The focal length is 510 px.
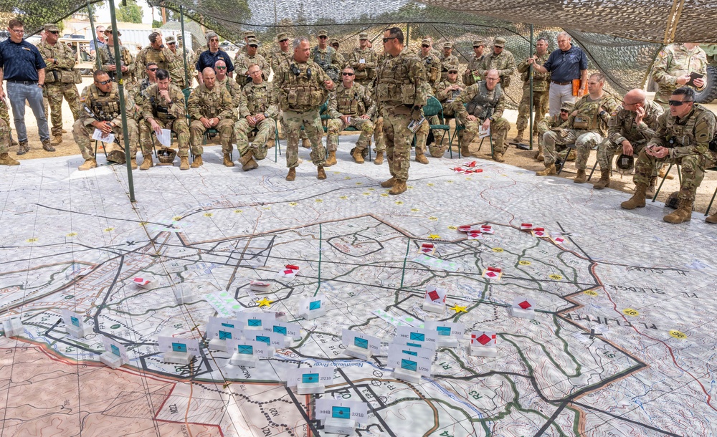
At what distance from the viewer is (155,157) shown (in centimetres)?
673

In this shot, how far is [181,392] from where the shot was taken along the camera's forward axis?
215 centimetres

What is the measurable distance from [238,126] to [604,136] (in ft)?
14.5

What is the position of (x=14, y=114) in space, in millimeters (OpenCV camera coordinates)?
(-4558, -1383, 6762)

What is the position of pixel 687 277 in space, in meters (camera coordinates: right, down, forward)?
(2.20, 0.40, 3.41)

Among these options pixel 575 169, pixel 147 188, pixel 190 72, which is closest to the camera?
pixel 147 188

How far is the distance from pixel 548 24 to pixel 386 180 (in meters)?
2.32

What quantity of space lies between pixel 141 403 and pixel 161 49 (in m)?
6.73

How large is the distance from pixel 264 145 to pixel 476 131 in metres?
2.92

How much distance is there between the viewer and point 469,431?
1.99 meters

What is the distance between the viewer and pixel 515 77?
9523 mm

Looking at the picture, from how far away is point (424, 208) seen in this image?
15.9 ft

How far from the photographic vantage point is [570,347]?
2.57 metres

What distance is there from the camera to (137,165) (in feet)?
20.6

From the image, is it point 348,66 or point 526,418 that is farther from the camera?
point 348,66

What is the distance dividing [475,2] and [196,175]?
138 inches

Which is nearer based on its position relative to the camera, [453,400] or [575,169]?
[453,400]

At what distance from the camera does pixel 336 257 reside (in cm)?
364

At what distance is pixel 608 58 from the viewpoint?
5.71 m

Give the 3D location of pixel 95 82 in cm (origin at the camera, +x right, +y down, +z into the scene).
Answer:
(-310, -161, 602)

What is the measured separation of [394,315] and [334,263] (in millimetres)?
813

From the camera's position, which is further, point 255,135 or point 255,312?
point 255,135

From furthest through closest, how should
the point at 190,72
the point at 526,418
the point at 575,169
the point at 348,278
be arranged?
the point at 190,72 → the point at 575,169 → the point at 348,278 → the point at 526,418
